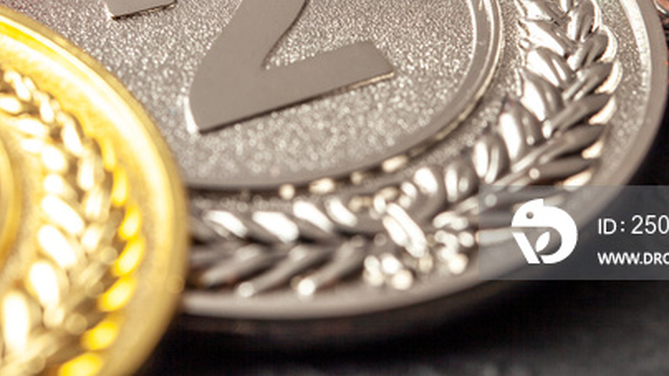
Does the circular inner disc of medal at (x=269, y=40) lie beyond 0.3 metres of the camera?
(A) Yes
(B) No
B
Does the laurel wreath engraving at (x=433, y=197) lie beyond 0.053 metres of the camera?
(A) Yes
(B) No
A
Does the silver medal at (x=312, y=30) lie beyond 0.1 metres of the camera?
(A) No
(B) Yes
B
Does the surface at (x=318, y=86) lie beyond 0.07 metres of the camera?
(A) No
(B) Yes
B
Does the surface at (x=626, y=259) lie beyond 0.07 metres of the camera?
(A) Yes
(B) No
A
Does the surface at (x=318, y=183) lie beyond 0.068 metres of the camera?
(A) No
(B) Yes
B
